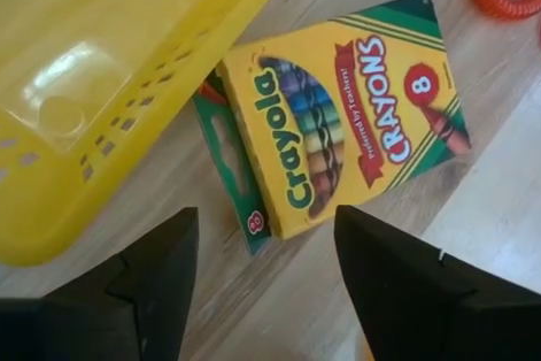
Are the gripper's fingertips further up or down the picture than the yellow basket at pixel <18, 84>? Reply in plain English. In the picture, the gripper's fingertips appear further down.
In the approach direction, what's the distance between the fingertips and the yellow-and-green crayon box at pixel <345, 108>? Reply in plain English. Measured along the approach axis, the fingertips are short of the yellow-and-green crayon box at pixel <345, 108> by 1.5 in.
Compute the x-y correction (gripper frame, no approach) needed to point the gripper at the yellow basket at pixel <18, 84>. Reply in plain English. The in-plane displacement from the gripper axis to the yellow basket at pixel <18, 84> amounts to 3.1 in left and 1.5 in up.
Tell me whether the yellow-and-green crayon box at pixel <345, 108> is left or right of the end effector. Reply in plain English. The yellow-and-green crayon box at pixel <345, 108> lies to the gripper's right.
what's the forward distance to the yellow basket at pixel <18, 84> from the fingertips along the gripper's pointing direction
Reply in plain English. The axial distance from the jaws to the yellow basket at pixel <18, 84> is 0.7 in.
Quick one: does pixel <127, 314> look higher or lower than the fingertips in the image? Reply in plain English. Pixel <127, 314> is lower in the image.
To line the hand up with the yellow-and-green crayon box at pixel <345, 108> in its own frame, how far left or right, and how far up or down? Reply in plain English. The alignment correction needed for the yellow-and-green crayon box at pixel <345, 108> in gripper coordinates is 1.1 in right and 1.0 in up.
